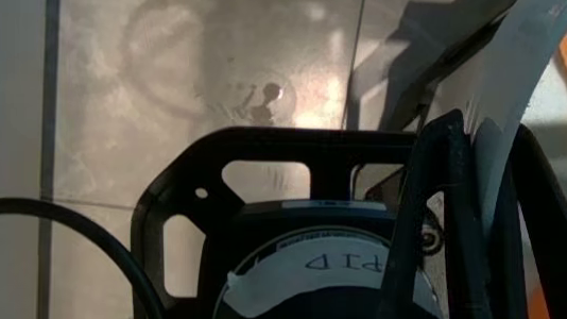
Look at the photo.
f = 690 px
Tell me the distance from the camera to the spot at <445, 72>.
A. 85.3 cm
B. 59.3 cm
C. 28.7 cm
D. 41.2 cm
A.

Find the distance between the spot at <291, 95> and the camera.
A. 90.2 cm
B. 42.7 cm
A.

the depth at the spot at <332, 86>?
A. 89.5 cm
B. 131.3 cm
C. 61.0 cm
D. 192.6 cm
A.

From where this photo was taken, how far away is the spot at <73, 143>?
A. 94.1 cm
B. 45.2 cm
C. 21.8 cm
D. 10.5 cm
A.

What's the camera's distance to the spot at <104, 73>?
A. 216.5 cm
B. 89.9 cm
C. 57.9 cm
D. 139.5 cm
B.

